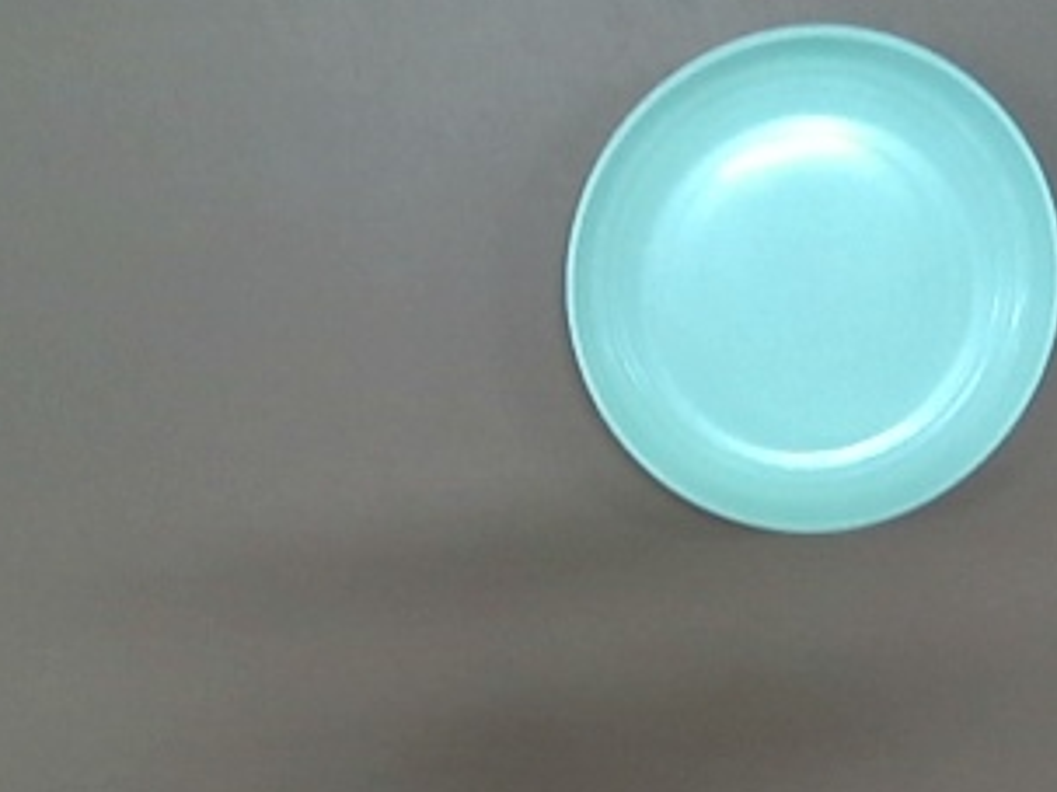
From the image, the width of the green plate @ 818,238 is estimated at 196 millimetres.
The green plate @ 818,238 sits 550 millimetres from the camera.
